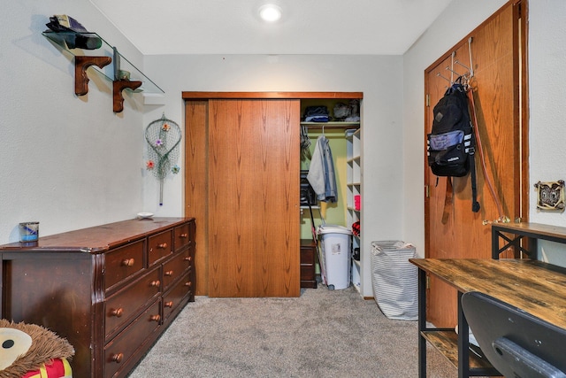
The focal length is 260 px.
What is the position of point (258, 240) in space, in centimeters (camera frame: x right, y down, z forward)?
(-25, 52, 265)

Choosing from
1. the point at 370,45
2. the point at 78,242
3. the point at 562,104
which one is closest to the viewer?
the point at 562,104

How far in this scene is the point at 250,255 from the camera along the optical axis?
265 cm

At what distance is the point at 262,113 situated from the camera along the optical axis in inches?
105

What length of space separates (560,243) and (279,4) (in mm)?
2149

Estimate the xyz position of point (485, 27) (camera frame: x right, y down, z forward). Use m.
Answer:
(1.23, -0.98, 1.58)

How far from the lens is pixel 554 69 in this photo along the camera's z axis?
3.85ft

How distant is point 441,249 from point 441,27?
1726mm

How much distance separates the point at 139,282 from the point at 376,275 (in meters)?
1.91

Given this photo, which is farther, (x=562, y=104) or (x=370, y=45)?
(x=370, y=45)

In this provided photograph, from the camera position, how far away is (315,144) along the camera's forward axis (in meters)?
3.25

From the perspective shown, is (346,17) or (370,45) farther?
(370,45)

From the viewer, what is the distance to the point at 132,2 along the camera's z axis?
1.92 meters

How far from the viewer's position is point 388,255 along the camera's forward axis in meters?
2.27

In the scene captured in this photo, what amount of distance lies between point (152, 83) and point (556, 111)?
288 cm

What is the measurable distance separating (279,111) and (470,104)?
1.61 meters

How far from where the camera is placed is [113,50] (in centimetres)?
208

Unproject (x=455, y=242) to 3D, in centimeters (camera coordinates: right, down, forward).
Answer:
(124, 38, 187)

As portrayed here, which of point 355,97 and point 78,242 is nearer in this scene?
point 78,242

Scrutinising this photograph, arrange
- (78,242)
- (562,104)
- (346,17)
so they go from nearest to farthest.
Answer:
(562,104), (78,242), (346,17)

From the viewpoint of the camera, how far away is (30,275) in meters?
1.28

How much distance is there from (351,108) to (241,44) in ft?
4.33

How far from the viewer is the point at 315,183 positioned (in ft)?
9.72
